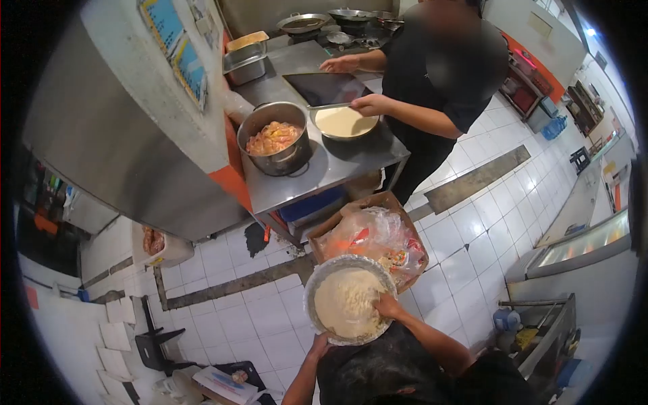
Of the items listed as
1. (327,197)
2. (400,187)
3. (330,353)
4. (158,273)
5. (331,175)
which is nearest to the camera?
(330,353)

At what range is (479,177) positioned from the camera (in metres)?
1.738

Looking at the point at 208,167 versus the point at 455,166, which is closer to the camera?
the point at 208,167

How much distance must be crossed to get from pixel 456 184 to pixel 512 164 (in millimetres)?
1090

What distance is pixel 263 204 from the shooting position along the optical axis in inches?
29.78

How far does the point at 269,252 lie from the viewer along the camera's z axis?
1545 mm

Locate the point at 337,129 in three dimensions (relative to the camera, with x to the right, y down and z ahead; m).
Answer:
(0.032, -0.317, 0.849)

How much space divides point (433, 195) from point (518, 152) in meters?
1.729

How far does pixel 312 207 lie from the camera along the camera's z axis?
4.232ft

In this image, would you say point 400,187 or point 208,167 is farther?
point 400,187

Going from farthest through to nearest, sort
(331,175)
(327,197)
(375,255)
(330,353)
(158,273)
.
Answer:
1. (158,273)
2. (327,197)
3. (375,255)
4. (331,175)
5. (330,353)

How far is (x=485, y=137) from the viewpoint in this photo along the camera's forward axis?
1875 millimetres

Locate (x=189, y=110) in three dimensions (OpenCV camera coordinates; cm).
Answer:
(-36.2, -24.0, 39.9)

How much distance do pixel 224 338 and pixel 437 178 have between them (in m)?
2.285

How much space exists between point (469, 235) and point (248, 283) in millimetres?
1894

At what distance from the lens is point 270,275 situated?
1.464 m

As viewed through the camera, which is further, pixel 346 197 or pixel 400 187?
pixel 346 197

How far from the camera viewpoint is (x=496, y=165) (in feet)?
5.850

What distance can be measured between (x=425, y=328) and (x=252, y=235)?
146.7 cm

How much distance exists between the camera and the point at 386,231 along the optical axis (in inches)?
33.38

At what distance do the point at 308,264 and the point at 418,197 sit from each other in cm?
105.8

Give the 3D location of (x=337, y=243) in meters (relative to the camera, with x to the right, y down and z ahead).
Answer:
(0.030, 0.169, 0.865)

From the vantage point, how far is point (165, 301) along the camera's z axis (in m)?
1.415
